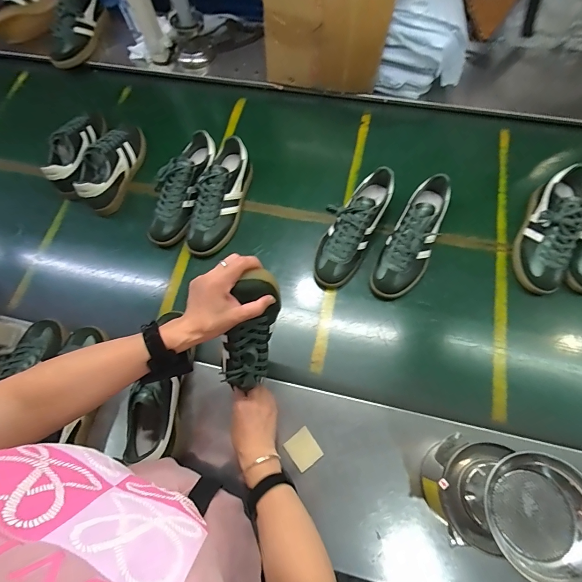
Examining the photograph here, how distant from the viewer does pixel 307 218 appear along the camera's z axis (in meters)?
0.809

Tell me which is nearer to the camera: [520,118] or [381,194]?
[381,194]

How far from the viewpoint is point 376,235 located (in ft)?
2.588

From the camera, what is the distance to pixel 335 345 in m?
0.707

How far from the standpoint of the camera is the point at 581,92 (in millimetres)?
1022

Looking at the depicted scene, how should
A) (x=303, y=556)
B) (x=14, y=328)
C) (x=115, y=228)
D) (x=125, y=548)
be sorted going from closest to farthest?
(x=125, y=548), (x=303, y=556), (x=14, y=328), (x=115, y=228)

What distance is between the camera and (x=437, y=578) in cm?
53.3

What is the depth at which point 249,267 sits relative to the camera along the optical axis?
44.9 centimetres

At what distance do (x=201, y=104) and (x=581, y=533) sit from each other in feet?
3.886

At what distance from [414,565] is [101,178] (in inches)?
38.89

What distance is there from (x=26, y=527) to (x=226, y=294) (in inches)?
10.72

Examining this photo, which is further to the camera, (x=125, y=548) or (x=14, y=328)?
(x=14, y=328)

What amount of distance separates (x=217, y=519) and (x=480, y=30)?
5.590 ft

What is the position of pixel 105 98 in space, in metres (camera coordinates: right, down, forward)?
(-0.550, -0.570, 1.016)

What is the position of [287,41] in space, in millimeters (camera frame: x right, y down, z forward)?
(-8, -586, 804)

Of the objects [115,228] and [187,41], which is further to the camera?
[187,41]

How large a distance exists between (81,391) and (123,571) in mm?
221

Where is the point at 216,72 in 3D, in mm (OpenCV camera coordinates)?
(-204, -599, 941)

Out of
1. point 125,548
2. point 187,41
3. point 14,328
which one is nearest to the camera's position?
point 125,548

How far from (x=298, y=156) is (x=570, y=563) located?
1005mm

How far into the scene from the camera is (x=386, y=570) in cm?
54.2

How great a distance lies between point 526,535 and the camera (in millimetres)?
385

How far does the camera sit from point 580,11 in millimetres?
866
